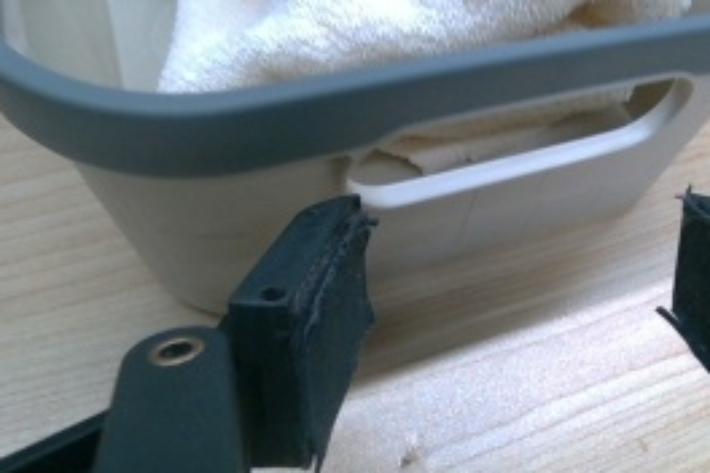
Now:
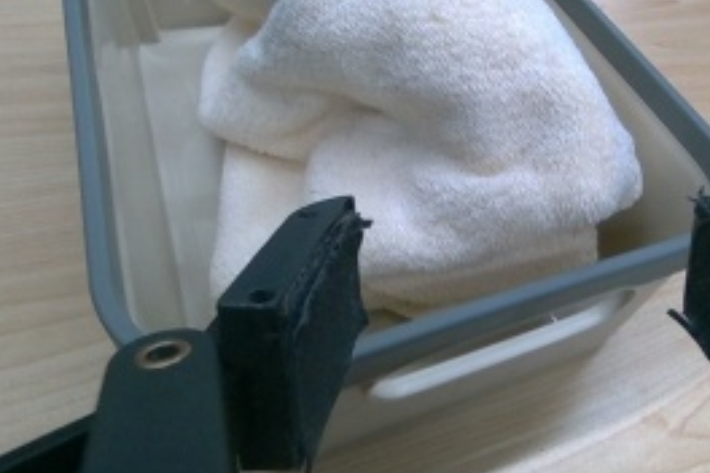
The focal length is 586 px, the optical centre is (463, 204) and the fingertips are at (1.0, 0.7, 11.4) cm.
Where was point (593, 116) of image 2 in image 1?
out of view
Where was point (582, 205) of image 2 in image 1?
out of view
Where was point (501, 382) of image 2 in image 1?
[522, 233]
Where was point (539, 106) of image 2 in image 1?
out of view
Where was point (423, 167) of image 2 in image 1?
out of view
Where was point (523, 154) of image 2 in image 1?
out of view
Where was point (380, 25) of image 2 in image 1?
out of view
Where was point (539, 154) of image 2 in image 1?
out of view
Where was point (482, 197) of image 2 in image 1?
out of view
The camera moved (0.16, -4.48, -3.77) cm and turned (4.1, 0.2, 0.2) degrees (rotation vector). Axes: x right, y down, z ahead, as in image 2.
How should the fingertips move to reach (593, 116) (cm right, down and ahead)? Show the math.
Same point in image 1: out of view, so can't triangulate
Depth by eye ≈ 16.6 cm
Right of the camera = (x − centre x) × depth / focal length = (593 − 463) × 16.6 / 586 = 3.7 cm
Down from the camera = (y − centre y) × depth / focal length = (116 − 204) × 16.6 / 586 = -2.5 cm
Offset = (right, down, depth) − fingertips = (3.7, -2.5, 16.6) − (1.0, 0.7, 11.4) = (2.7, -3.2, 5.2) cm
Between the fingers? no
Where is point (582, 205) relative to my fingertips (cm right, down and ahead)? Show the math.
Same point in image 1: out of view, so can't triangulate
Depth by eye ≈ 16.0 cm
Right of the camera = (x − centre x) × depth / focal length = (582 − 463) × 16.0 / 586 = 3.2 cm
Down from the camera = (y − centre y) × depth / focal length = (205 − 204) × 16.0 / 586 = 0.0 cm
Offset = (right, down, depth) − fingertips = (3.2, 0.0, 16.0) − (1.0, 0.7, 11.4) = (2.2, -0.7, 4.6) cm
Between the fingers? no
